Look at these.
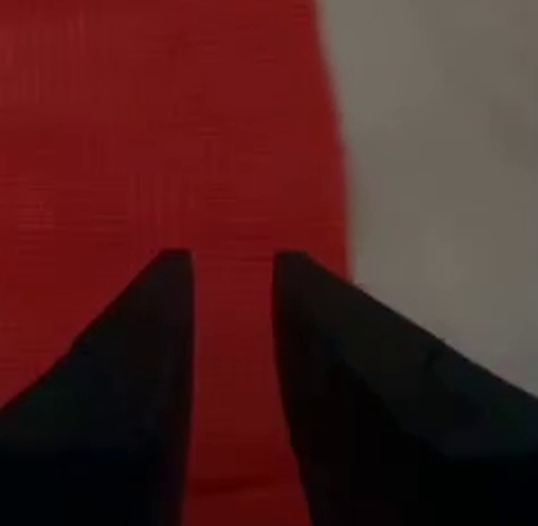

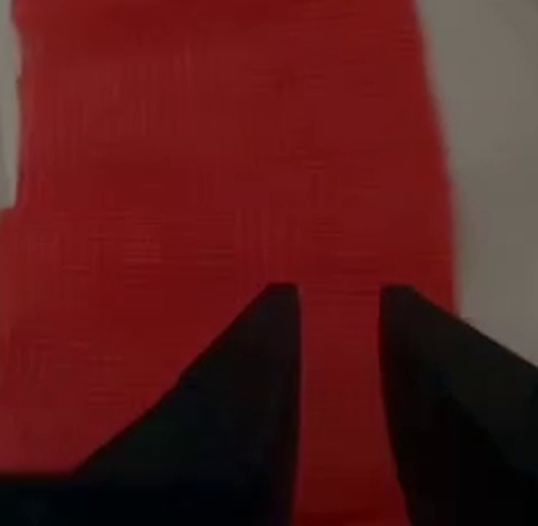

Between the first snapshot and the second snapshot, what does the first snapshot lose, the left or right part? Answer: left
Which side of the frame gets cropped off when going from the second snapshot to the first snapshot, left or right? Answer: left
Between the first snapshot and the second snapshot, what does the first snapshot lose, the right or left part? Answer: left
